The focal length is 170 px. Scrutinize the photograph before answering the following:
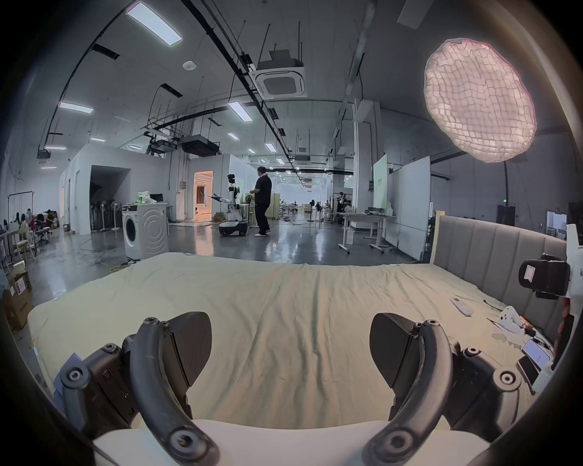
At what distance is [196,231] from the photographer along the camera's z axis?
15.958ft

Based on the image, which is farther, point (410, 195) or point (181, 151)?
point (181, 151)

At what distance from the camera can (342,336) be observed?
40.9 centimetres

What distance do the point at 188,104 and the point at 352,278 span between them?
7.099 m

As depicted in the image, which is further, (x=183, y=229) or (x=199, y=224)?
(x=199, y=224)

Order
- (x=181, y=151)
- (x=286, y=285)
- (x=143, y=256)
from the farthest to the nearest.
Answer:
(x=181, y=151) → (x=143, y=256) → (x=286, y=285)

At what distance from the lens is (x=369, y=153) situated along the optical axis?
5.245 meters

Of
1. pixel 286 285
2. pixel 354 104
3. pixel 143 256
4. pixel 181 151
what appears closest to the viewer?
pixel 286 285

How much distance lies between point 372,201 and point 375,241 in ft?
6.043

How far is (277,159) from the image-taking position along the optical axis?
293.73 inches

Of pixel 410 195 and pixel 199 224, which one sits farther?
pixel 199 224

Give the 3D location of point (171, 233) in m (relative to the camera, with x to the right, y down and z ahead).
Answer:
(-3.555, -0.008, 4.327)

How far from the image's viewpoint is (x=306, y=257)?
2.810m

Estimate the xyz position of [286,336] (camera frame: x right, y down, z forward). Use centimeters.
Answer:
(-1.4, 27.7, 41.3)

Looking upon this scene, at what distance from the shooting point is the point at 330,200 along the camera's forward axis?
22.585 feet

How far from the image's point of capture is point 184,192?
21.416 feet

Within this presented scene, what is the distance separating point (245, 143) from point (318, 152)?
3.363 meters

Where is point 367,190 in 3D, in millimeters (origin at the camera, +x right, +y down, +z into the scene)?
(2567, -1482, 5397)

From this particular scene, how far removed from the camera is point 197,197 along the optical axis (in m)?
6.840

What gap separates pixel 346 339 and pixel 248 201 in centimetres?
627.7

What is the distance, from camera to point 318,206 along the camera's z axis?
6849 millimetres

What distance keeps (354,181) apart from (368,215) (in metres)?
3.112

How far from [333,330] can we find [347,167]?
7558mm
